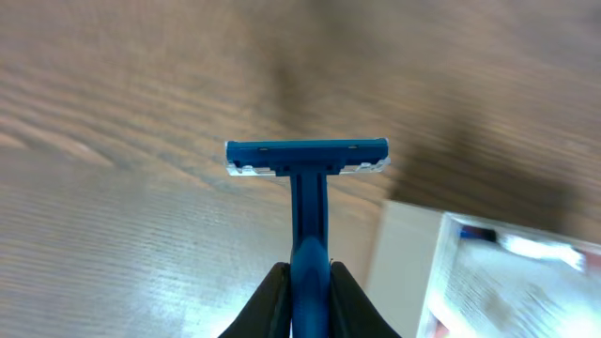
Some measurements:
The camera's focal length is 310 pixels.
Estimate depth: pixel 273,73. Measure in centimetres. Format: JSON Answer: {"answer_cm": 25.6}
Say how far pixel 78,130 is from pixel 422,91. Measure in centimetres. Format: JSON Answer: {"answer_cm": 28.8}
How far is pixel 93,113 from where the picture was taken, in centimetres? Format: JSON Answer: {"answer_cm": 23.4}
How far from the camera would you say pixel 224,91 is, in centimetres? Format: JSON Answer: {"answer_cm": 25.0}
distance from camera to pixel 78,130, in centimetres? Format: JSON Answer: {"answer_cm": 23.3}
